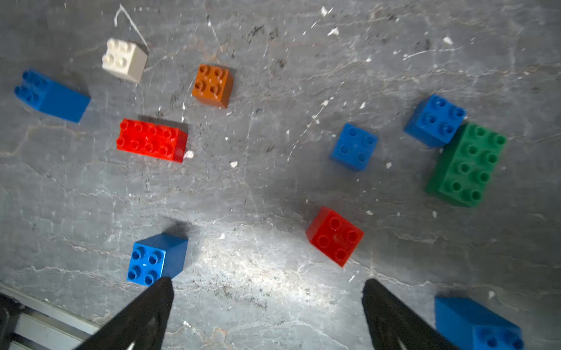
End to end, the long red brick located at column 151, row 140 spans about 6.7 cm.
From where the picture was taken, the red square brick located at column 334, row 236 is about 15.7 cm away.
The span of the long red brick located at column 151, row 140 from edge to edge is 3.1 cm.
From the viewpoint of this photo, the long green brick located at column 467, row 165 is 16.5 cm away.
